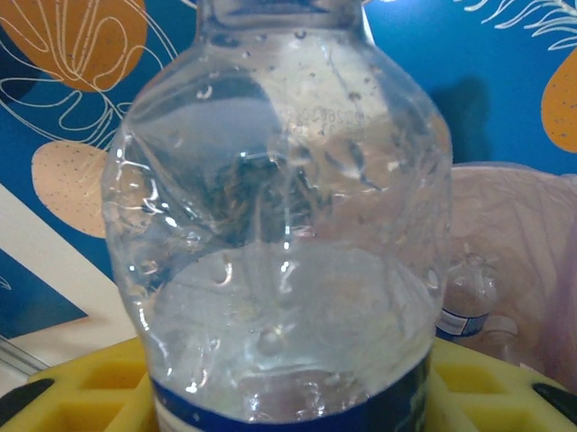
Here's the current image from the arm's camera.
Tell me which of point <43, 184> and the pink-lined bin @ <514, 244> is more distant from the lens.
Point <43, 184> is deeper.
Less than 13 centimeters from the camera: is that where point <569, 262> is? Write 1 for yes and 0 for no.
0
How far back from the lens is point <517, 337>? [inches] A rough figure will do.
14 inches or so.
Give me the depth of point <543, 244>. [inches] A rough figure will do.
Estimated at 11 inches.
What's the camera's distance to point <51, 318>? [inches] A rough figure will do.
Roughly 28 inches.
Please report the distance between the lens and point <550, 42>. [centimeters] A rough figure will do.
Maybe 34 centimeters.
